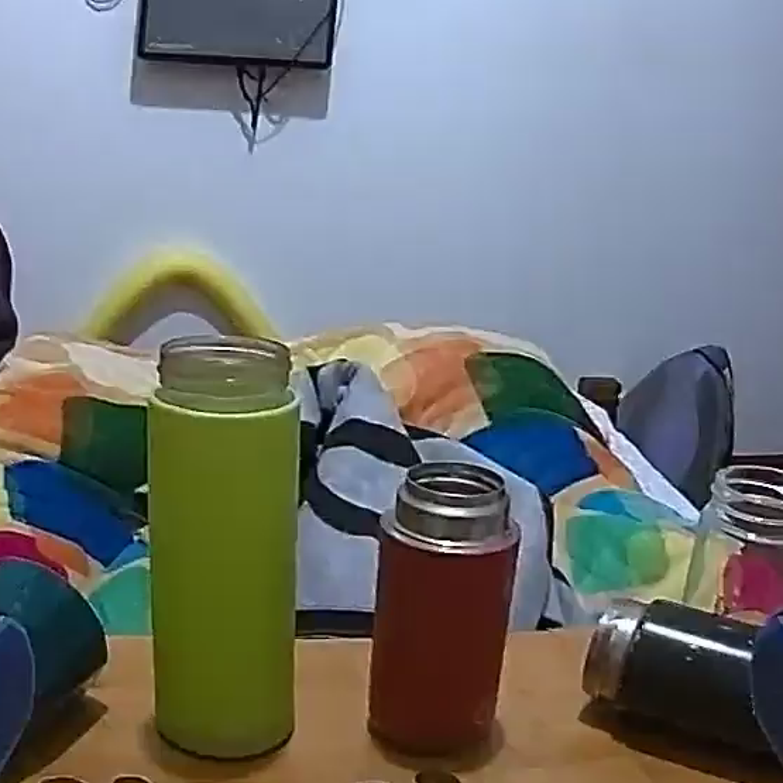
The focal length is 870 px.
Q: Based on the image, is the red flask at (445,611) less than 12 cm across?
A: yes
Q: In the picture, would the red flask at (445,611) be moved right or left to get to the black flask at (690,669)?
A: right
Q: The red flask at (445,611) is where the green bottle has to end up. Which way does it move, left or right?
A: right
